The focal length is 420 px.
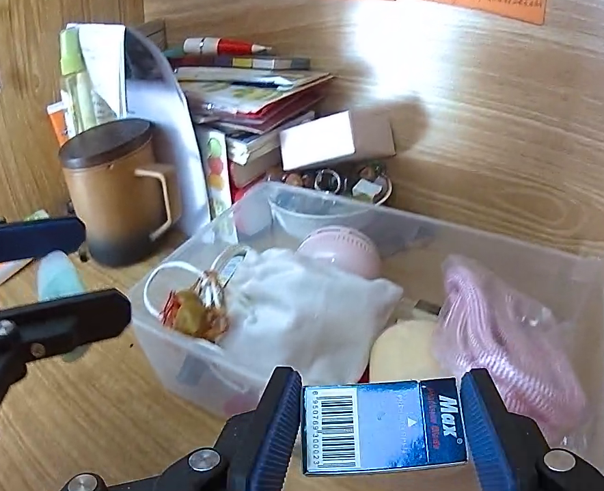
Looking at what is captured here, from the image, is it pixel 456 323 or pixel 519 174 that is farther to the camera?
pixel 519 174

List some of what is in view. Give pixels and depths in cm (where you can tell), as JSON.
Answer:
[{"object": "white cloth pouch", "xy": [310, 293], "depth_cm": 21.7}, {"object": "pink coiled cord", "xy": [493, 335]}, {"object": "small blue box", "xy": [385, 426], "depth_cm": 10.7}]

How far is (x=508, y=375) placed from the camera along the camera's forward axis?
142 mm

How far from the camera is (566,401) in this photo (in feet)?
0.469

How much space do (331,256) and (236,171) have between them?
13.3cm

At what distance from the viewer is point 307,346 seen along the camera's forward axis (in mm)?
212

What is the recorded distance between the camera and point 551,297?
9.76 inches

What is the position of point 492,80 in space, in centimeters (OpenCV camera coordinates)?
(14.5, -13.4, 29.2)

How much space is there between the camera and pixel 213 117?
33.2 centimetres

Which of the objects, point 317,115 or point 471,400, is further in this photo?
point 317,115

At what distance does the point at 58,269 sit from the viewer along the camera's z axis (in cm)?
16.9

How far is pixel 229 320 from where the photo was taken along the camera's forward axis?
221 millimetres

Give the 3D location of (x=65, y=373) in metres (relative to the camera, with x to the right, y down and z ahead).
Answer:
(-0.183, 0.091, 0.274)

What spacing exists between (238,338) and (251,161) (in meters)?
0.185

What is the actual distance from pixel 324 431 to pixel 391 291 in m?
0.150

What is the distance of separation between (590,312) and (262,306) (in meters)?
0.195

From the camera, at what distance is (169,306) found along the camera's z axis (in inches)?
8.82

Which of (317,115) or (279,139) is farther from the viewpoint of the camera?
(317,115)
